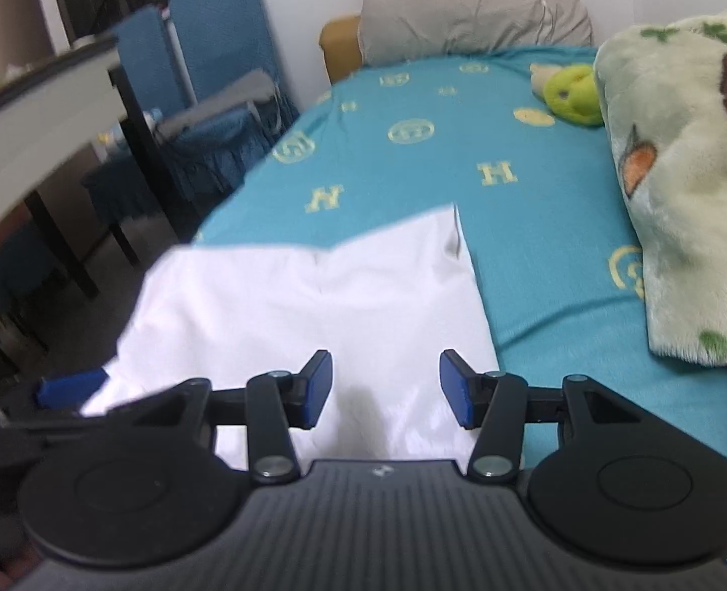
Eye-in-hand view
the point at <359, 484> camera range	55 mm
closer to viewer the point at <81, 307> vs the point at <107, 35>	the point at <107, 35>
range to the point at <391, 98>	696 mm
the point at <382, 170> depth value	467 mm
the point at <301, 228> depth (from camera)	411 mm
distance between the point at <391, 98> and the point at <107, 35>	645 mm
